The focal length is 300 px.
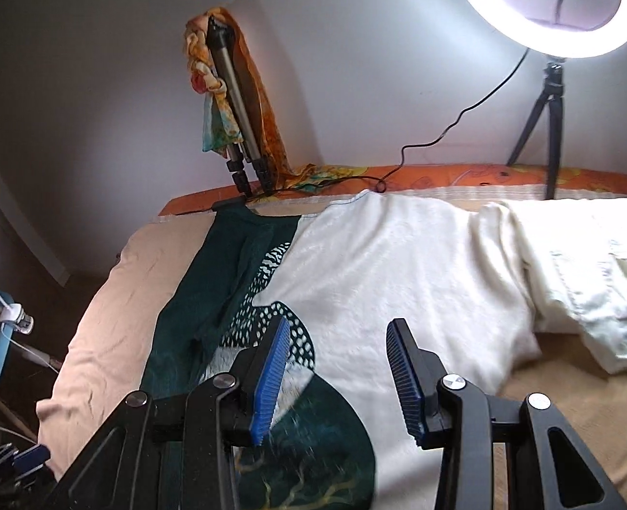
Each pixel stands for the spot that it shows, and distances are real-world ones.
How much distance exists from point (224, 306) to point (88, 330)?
0.277 metres

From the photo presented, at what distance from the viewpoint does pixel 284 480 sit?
0.622 ft

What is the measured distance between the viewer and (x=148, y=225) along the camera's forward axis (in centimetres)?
55.4

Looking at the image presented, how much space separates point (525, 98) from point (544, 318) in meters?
0.307

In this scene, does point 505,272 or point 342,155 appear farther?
point 342,155

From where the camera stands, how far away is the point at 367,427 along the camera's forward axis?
0.694 feet

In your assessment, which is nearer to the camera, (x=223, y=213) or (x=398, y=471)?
(x=398, y=471)

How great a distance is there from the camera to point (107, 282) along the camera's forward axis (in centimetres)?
45.2

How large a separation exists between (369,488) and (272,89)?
1.681 ft

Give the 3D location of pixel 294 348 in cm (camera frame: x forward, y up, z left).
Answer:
(28.3, -9.2, 2.0)

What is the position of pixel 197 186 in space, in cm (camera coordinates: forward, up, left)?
(61.0, 15.0, 25.7)

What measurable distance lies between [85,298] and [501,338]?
1.418 metres

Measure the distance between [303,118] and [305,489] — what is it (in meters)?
0.483

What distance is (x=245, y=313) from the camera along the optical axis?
12.92 inches

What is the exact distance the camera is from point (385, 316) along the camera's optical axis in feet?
0.934

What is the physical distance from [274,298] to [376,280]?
4.56 inches

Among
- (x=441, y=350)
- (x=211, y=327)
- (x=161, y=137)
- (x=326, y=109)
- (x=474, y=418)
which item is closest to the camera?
(x=474, y=418)

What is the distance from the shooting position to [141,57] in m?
0.399

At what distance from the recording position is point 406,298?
29.3 cm

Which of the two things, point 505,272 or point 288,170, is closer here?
point 505,272

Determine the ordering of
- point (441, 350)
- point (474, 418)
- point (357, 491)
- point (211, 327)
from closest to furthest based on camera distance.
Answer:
point (474, 418), point (357, 491), point (441, 350), point (211, 327)

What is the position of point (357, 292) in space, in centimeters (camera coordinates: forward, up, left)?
(31.1, -4.0, -4.6)

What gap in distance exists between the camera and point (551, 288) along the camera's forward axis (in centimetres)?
20.1
